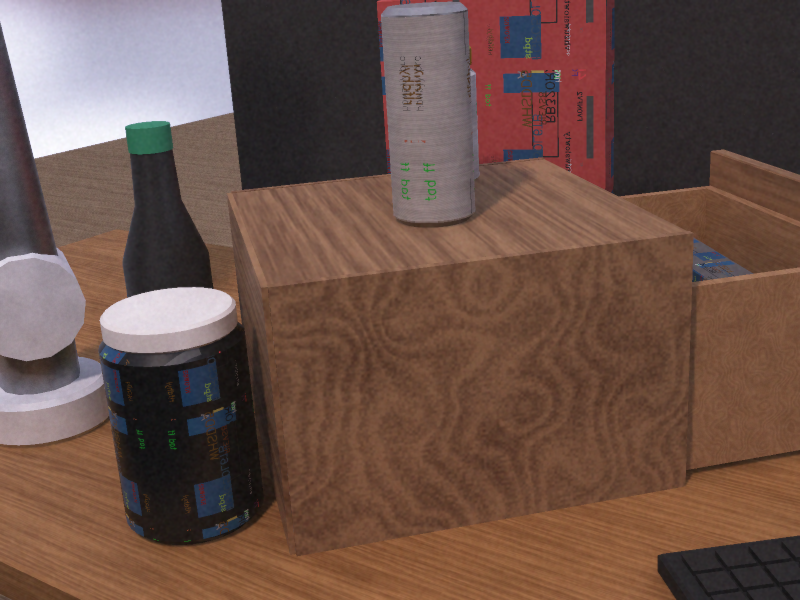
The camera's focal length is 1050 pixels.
Does the can near (429,112) appear closer to the camera than the surface at (87,332) in this picture?
A: Yes
B: No
Answer:
A: Yes
Next, the distance between the can near (429,112) and the jar near (181,414).
A: 23.1 cm
B: 49.4 cm
C: 105.7 cm
D: 226.2 cm
Answer:
A: 23.1 cm
Distance of the surface at (792,550) relative to the surface at (215,181)?
A: 228.5 cm
B: 859.2 cm
C: 443.0 cm
D: 1666.1 cm
Answer:
C: 443.0 cm
what depth is the surface at (323,173) at
A: 329.6 cm
B: 147.5 cm
C: 492.6 cm
D: 220.5 cm
Answer:
B: 147.5 cm
Tell me how far into the scene the surface at (215,181) sits, measured from the camera.
A: 480.9 cm
B: 334.1 cm
C: 692.2 cm
Answer:
A: 480.9 cm
Does the gap between the lens and the surface at (43,413) exceed 100 cm?
A: No
B: Yes
Answer:
A: No
